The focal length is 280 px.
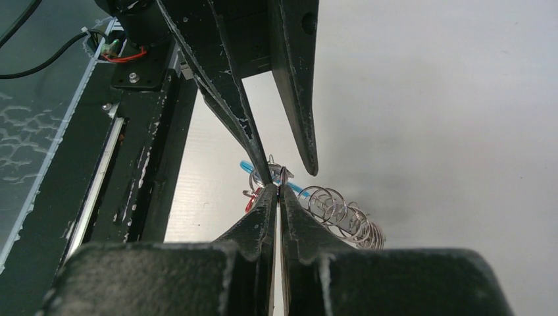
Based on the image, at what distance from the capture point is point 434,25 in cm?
44.7

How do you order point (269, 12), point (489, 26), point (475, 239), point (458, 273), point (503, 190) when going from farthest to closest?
1. point (489, 26)
2. point (503, 190)
3. point (475, 239)
4. point (269, 12)
5. point (458, 273)

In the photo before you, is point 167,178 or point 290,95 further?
point 167,178

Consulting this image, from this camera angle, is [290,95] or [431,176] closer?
[290,95]

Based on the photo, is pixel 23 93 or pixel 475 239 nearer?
pixel 475 239

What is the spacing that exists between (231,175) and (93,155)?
17.4cm

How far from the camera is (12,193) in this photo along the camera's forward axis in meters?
0.324

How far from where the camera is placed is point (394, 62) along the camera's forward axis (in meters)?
0.414

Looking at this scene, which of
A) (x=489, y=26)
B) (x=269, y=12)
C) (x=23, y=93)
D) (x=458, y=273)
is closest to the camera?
(x=458, y=273)

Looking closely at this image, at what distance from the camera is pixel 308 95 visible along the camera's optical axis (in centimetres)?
14.4

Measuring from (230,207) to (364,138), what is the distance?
18.5cm

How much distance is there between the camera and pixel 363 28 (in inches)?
17.48

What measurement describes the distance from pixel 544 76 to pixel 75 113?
65.1cm

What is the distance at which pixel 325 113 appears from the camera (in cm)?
37.5

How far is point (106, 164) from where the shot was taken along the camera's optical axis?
1.118ft

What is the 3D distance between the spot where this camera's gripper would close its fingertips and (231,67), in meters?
0.066

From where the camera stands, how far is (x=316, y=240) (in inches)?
3.07

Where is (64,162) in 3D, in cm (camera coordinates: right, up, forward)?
(-26.4, -0.5, 34.0)

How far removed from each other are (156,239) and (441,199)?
12.78 inches

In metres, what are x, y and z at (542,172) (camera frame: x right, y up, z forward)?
(0.312, -0.017, 0.335)

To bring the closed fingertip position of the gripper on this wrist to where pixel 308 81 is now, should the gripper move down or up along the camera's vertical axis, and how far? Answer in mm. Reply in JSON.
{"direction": "up", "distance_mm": 56}

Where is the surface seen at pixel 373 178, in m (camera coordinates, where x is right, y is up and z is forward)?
(0.109, -0.023, 0.334)

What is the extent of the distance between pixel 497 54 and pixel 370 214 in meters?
0.329

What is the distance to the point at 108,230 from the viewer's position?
0.307 meters

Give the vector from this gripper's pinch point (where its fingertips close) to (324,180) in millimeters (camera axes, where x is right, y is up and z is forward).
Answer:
(53, -9, 184)

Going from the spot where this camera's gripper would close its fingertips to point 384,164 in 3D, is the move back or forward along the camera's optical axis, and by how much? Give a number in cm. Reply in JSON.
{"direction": "forward", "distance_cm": 19.2}

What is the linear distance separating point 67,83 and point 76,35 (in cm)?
9.0
